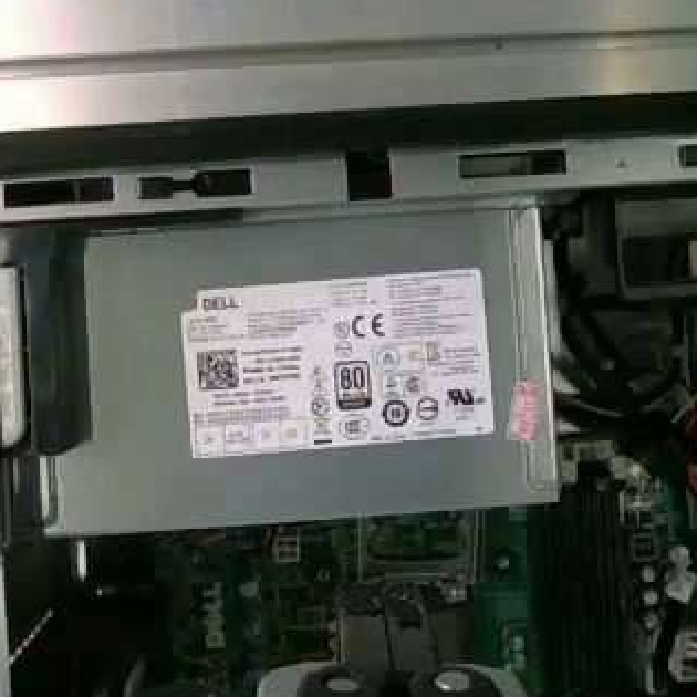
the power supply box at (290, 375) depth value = 0.22 metres.
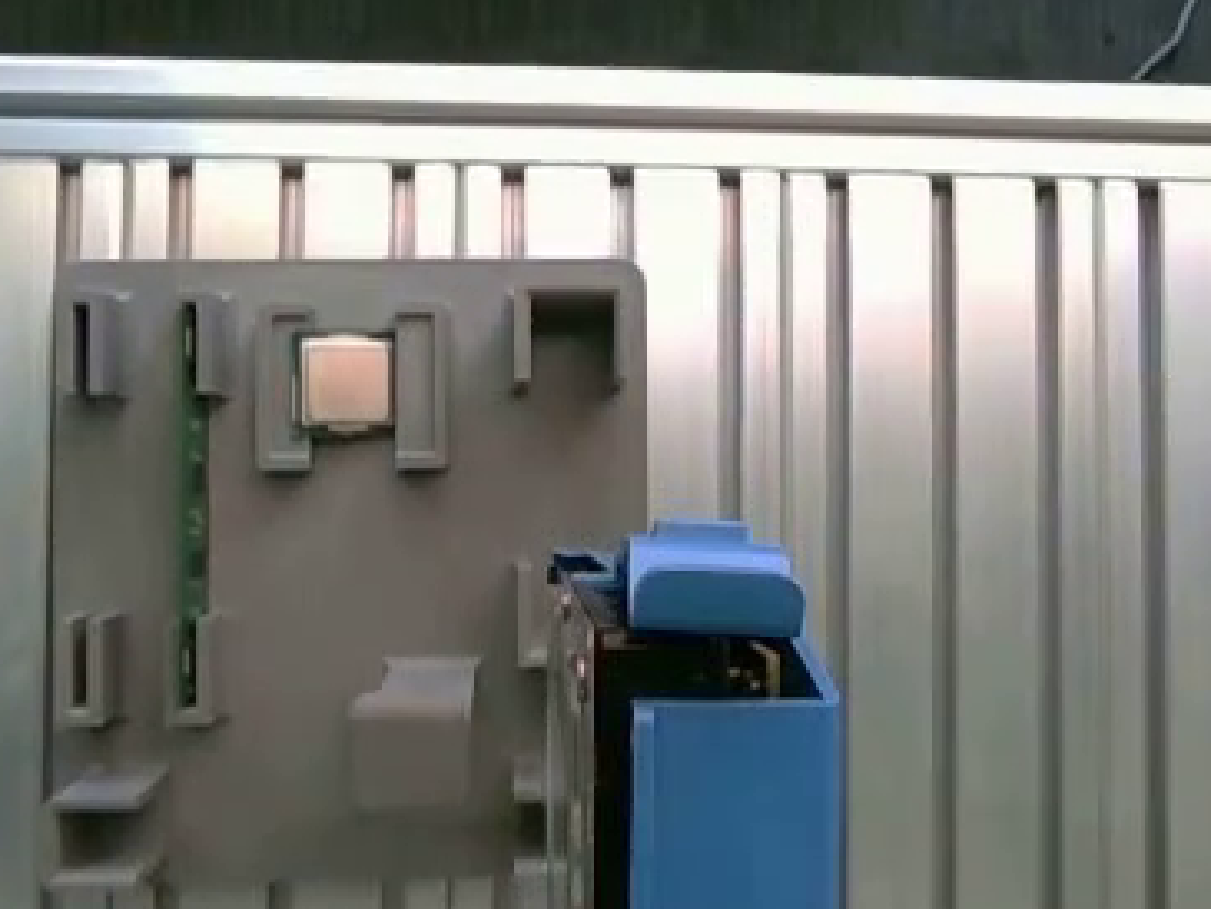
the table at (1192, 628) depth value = 0.48 metres.
